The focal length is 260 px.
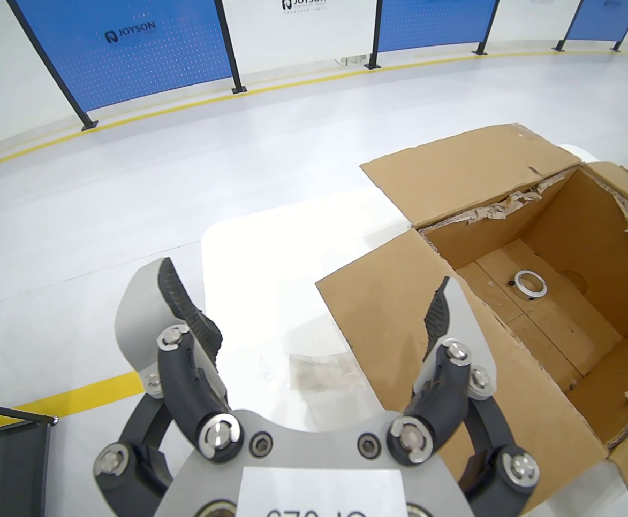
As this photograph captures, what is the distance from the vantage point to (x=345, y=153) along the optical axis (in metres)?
1.77

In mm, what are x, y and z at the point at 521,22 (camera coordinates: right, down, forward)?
(2361, -2698, 2703)

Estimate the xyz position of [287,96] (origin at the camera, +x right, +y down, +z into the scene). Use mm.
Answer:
(-238, -1471, 2334)

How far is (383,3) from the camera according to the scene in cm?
225.0

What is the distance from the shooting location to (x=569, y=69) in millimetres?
2721

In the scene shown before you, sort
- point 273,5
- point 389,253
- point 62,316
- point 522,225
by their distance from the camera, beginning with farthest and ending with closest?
point 273,5
point 62,316
point 522,225
point 389,253

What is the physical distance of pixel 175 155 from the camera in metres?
1.85

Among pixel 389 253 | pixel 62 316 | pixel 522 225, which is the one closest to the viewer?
pixel 389 253

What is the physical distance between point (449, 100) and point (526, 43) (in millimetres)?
2063

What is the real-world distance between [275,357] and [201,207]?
4.535 feet

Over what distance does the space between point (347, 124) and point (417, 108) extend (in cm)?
63.8

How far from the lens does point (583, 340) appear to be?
0.35 m

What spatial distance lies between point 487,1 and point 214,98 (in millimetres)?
2928

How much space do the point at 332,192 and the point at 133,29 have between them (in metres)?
2.08

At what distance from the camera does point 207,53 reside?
2166mm

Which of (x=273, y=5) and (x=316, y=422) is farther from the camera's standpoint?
(x=273, y=5)

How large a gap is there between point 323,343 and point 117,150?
7.919ft

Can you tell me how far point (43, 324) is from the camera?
1099mm

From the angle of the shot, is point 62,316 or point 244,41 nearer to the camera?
point 62,316

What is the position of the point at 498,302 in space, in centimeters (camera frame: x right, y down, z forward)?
(28.7, 6.9, 39.0)

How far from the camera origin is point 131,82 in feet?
6.99

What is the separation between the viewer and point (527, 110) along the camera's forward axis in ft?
6.86

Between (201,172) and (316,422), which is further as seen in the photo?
(201,172)
